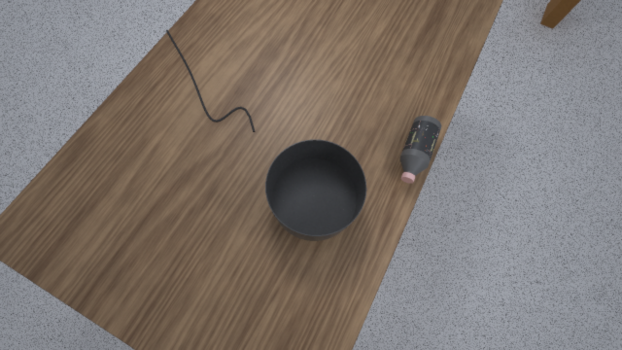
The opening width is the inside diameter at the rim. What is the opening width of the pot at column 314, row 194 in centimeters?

21.0 cm

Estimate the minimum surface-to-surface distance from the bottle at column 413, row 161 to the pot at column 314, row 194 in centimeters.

10.5 cm

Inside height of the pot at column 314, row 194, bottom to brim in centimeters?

9.3 cm

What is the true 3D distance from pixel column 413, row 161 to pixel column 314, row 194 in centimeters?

24.4 cm

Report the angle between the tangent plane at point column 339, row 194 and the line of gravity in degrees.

90°

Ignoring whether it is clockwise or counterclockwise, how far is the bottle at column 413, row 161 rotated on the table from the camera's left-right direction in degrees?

66°

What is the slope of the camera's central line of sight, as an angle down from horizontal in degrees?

70°

